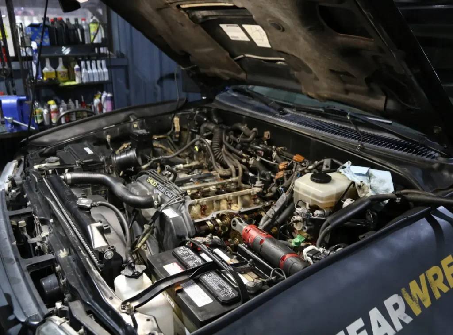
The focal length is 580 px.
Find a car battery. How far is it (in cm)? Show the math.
Position in the image: (197, 290)
Endpoints: (157, 254), (225, 313)
Size in pixels = sqrt((225 - 157)**2 + (313 - 254)**2) = 90 px
Real size ~ 21.0 cm
Distance = focal length * real size / size in pixels = 580 * 21.0 / 90 = 135.3 cm
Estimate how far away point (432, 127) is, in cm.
157.2
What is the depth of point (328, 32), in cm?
151.7
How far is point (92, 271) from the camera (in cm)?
141.5
